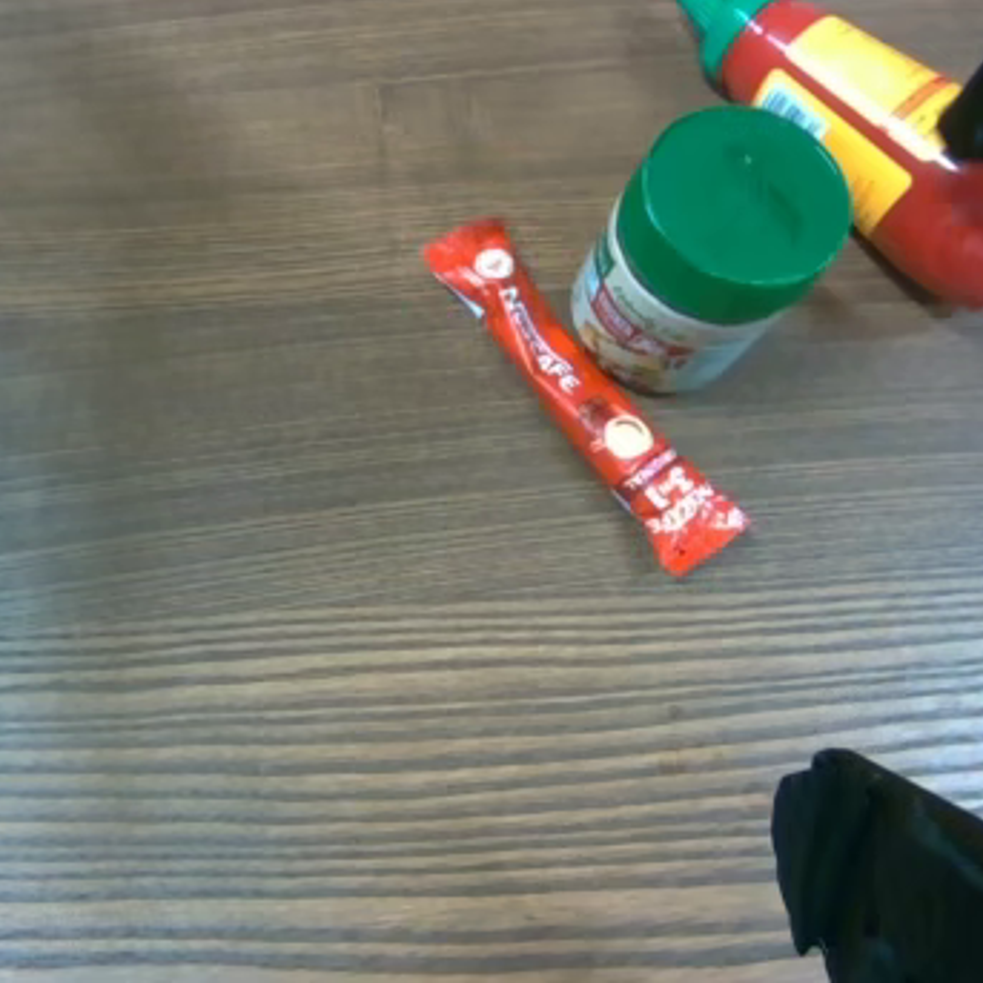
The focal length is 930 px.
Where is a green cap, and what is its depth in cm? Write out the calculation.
Location: (735, 210)
Edge pixels: (671, 307), (796, 126)
Apparent span = sqrt((796 - 671)^2 + (307 - 126)^2) = 220 px
Actual span ≈ 7.0 cm
Depth = focal length * actual span / apparent span = 930 * 7.0 / 220 = 29.6 cm
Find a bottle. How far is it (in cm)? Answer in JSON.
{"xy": [964, 222], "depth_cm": 33.0}
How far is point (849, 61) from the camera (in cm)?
35.1
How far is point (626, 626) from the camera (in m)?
0.33
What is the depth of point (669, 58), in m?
0.40
